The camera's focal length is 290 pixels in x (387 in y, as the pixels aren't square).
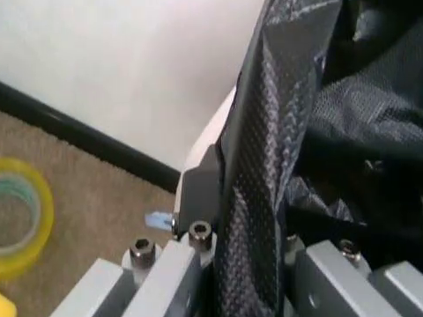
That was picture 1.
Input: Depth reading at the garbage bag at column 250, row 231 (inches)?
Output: Roughly 3.3 inches
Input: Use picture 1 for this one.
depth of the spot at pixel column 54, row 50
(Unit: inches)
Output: Roughly 14.8 inches
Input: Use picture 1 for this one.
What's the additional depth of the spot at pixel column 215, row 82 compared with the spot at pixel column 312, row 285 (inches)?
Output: Roughly 12.7 inches
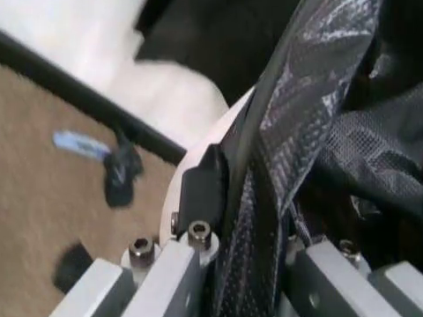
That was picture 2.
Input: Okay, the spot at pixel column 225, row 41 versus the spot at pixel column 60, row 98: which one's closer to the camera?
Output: The spot at pixel column 225, row 41
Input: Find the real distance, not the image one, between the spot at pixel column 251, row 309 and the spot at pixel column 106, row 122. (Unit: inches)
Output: Roughly 20.3 inches
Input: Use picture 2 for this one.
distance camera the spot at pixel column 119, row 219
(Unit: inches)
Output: Roughly 20.6 inches
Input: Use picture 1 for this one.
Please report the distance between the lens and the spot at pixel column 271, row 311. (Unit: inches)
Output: Roughly 3.3 inches
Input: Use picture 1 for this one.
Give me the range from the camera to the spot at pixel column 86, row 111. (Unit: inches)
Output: Roughly 17.7 inches
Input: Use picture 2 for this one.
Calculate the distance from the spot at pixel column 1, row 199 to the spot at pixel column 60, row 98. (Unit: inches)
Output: Roughly 6.4 inches
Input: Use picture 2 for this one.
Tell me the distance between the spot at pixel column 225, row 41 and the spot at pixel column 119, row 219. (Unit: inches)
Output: Roughly 12.2 inches
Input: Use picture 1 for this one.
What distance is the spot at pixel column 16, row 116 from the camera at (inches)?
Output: Roughly 17.7 inches
